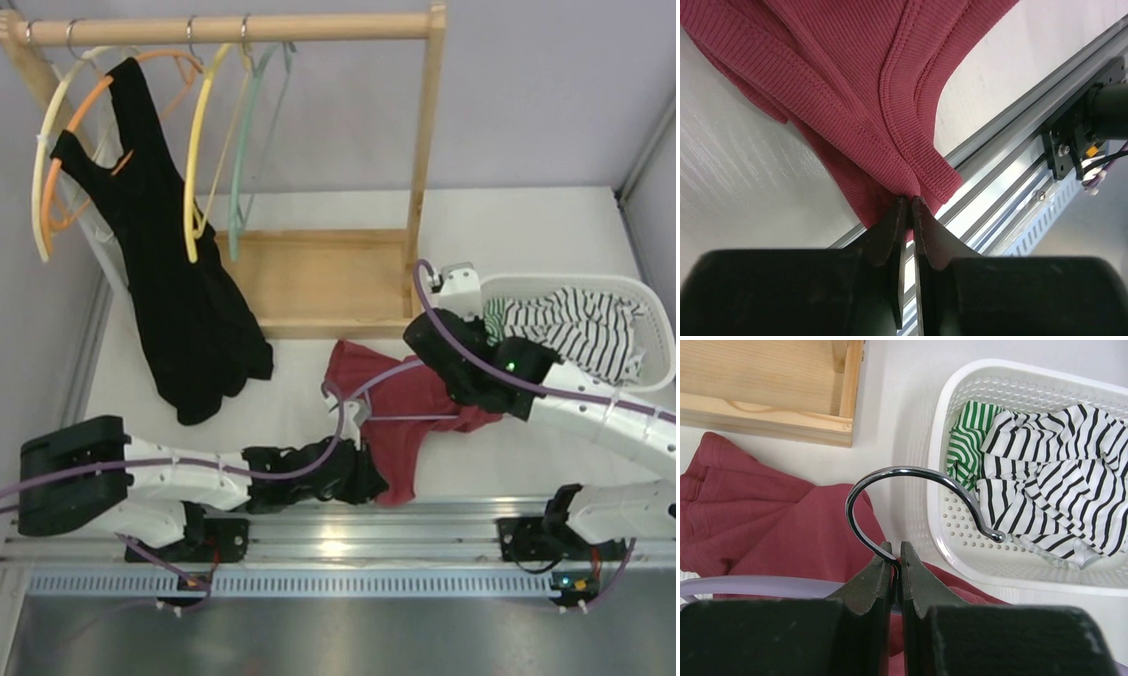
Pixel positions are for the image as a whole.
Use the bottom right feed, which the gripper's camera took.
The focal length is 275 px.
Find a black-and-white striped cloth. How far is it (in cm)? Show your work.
Location: (1051, 480)
Endpoints: (1051, 414), (1051, 553)
Apparent size = 553 − 414 = 139 px
Physical size ≈ 17.6 cm
Depth = focal length × physical size ÷ apparent size = 275 × 17.6 ÷ 139 = 34.8 cm
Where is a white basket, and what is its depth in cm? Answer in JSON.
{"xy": [950, 515], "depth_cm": 35.5}
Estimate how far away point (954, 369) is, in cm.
38.1
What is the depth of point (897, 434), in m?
0.36
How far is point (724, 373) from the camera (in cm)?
31.7
